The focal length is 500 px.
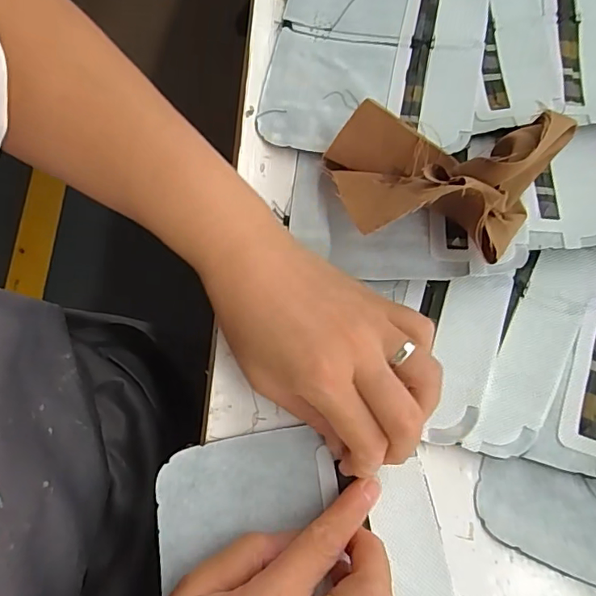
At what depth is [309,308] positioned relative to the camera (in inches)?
8.80

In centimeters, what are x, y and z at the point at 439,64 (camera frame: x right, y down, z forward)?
(9.0, -14.8, 31.6)

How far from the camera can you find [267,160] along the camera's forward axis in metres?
0.307

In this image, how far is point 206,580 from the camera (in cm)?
21.4

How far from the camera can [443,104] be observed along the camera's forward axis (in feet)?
0.978

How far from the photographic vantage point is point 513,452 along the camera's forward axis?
0.805 ft

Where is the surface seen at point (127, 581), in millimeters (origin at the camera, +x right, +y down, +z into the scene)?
(-100, 165, 292)

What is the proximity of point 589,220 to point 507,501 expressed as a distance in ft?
0.506

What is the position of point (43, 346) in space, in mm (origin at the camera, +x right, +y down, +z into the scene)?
(-109, 21, 215)

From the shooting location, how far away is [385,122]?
267 millimetres

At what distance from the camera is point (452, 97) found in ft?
0.987

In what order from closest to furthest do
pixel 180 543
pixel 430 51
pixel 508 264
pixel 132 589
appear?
pixel 180 543
pixel 508 264
pixel 132 589
pixel 430 51

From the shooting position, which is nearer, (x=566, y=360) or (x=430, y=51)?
(x=566, y=360)

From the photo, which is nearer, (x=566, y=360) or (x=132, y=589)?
(x=566, y=360)

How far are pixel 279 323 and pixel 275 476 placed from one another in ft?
0.276

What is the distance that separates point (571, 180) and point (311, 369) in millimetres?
189

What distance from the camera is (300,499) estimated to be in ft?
0.807

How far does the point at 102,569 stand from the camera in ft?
0.968

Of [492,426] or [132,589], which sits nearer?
[492,426]

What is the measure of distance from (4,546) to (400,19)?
352mm

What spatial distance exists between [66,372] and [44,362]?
24 millimetres

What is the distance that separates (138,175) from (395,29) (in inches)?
7.96

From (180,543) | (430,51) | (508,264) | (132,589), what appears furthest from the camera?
(430,51)
